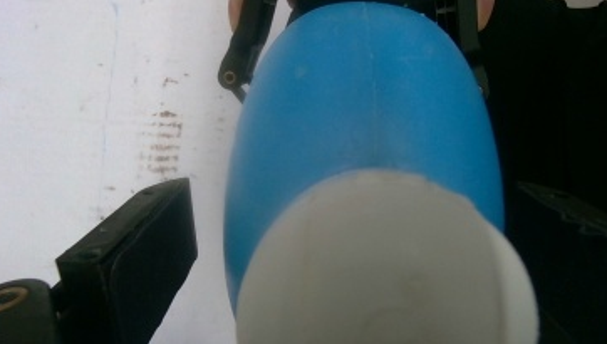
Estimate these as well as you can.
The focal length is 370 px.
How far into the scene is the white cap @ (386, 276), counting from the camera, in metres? approximately 0.051 metres
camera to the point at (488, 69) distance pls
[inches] approximately 16.5 inches
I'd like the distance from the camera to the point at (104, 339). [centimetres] approximately 7.9 centimetres
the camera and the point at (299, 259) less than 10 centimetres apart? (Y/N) Y
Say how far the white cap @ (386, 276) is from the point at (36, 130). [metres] approximately 0.435 metres
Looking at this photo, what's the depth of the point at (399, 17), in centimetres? approximately 8.1 centimetres
